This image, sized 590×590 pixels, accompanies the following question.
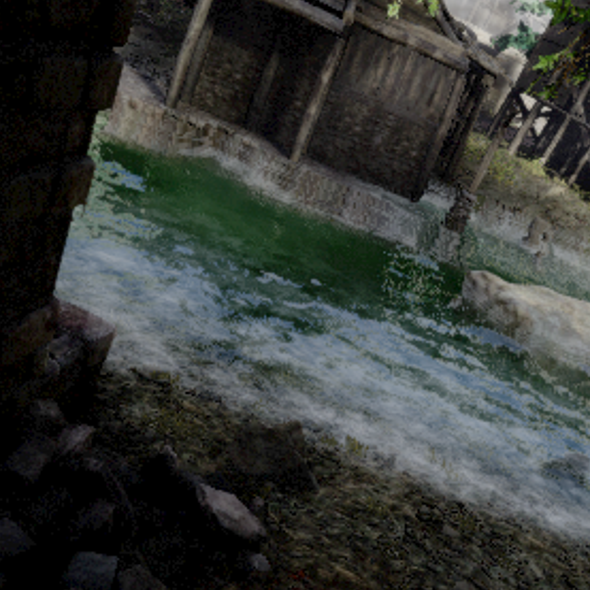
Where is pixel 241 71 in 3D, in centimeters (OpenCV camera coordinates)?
(-189, -835, 2706)

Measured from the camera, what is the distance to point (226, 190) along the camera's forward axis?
2408 cm

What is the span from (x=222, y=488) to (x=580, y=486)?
8333 millimetres

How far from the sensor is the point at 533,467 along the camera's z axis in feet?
41.9

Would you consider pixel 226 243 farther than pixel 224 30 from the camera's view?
No

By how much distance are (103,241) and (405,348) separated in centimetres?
770

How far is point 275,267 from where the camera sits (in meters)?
19.4

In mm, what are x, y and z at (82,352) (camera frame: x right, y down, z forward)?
(-2426, 690, 8198)

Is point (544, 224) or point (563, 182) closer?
point (544, 224)

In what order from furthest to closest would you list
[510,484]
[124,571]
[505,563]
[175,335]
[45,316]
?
1. [175,335]
2. [510,484]
3. [505,563]
4. [45,316]
5. [124,571]

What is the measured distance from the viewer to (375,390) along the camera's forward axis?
45.2 feet

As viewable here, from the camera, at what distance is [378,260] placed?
899 inches

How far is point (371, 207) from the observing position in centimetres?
2559

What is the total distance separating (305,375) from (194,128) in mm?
14873

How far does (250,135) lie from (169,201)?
266 inches

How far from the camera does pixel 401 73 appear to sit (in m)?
26.5

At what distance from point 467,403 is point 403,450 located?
14.4 feet

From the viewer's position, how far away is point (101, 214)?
18.6m

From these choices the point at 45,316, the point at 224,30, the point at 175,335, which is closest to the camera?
the point at 45,316

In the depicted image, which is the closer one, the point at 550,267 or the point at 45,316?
the point at 45,316

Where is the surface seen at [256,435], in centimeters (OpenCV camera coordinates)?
(-51, 193, 928)

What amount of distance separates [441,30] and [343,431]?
19.6m

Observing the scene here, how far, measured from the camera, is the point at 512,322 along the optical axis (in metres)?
18.8
